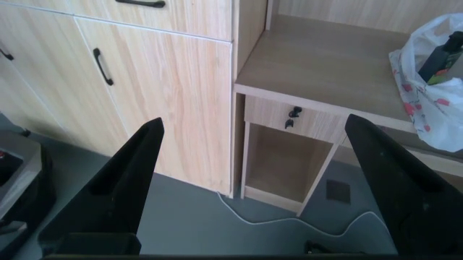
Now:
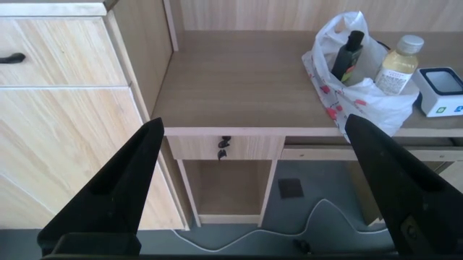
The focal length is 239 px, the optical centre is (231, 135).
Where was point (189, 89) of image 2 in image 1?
[274, 62]
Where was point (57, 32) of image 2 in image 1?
out of view
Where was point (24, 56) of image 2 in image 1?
[164, 3]
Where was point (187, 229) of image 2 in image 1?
[231, 197]
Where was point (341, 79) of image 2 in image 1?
[427, 80]
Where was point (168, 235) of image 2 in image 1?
[213, 198]
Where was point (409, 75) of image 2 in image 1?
out of view
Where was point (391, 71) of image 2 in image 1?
out of view
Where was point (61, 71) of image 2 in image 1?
[185, 20]
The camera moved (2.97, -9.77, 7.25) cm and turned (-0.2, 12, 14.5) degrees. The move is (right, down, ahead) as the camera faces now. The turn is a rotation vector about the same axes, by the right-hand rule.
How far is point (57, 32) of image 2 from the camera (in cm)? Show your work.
Match in image 1: out of view, so can't triangulate
Depth: about 36.5 cm
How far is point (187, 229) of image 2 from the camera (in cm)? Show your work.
Match in image 1: (231, 197)
Lens distortion: small
Corrected for the turn = (231, 197) rotated by (0.2, -12, -14.5) degrees = (197, 201)
Shift in y = 201 - 229 = -28 px
Pixels from centre = 201 - 135 = 66 px
Depth = (focal length * move down - pixels from centre * move ahead) / shift = (239 * (-9.77) - 66 * 7.25) / (-28) = (-2335.03 - 478.5) / (-28) = -2813.53 / (-28) = 100.5 cm
